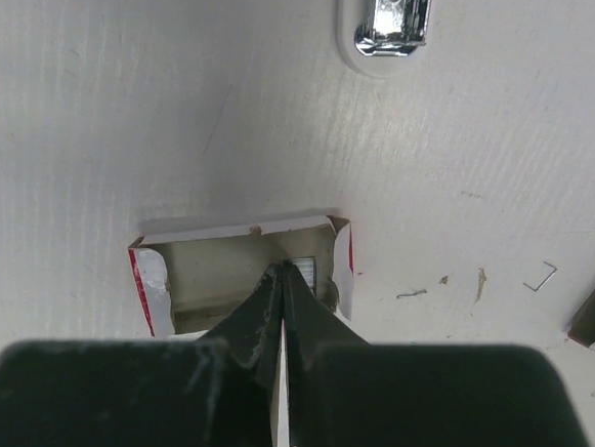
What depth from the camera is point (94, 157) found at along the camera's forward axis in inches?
5.05

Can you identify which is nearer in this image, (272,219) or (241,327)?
(241,327)

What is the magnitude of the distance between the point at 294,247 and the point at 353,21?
7.6 cm

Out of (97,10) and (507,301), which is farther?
(507,301)

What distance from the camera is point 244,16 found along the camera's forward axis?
11.8 centimetres

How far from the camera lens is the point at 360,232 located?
0.490 feet

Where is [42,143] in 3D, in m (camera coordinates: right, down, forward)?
(-0.082, -0.026, 0.125)

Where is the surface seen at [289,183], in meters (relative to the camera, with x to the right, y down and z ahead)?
(-0.003, -0.014, 0.139)

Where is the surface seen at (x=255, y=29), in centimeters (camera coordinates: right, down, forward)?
(-1.3, -5.8, 11.9)

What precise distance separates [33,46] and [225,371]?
0.125m

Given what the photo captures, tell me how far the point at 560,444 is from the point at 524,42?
13.6cm

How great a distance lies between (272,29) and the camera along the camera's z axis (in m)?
0.120

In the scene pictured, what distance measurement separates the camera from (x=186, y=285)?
0.145m

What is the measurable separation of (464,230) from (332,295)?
0.186ft

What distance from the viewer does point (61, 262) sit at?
14.1cm

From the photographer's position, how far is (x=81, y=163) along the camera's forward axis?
128mm

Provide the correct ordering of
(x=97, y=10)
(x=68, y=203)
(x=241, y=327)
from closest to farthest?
(x=241, y=327)
(x=97, y=10)
(x=68, y=203)

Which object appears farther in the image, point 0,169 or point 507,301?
point 507,301

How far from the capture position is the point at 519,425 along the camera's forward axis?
0.030 m

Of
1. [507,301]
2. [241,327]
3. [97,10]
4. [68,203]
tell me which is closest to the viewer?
[241,327]

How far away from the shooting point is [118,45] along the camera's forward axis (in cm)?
11.7
